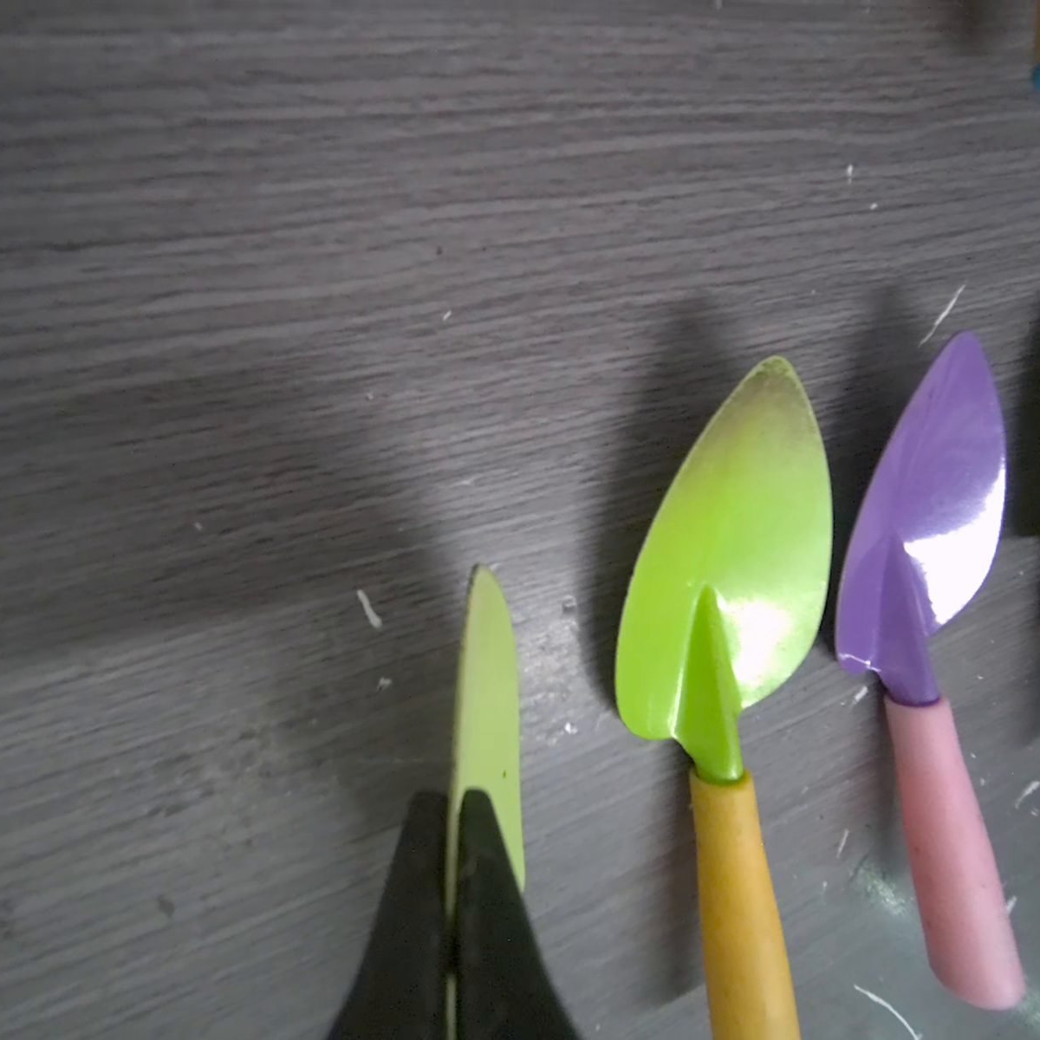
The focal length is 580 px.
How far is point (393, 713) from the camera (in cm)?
13.5
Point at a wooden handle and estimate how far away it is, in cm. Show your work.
Location: (745, 958)
Endpoints: (701, 911), (775, 901)
Size in pixels = √((775 - 701)² + (911 - 901)²) = 75 px
Real size ≈ 2.0 cm
Distance from the camera = focal length × real size / size in pixels = 580 × 2.0 / 75 = 15.5 cm
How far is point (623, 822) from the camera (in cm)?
16.8
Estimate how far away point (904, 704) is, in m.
0.19
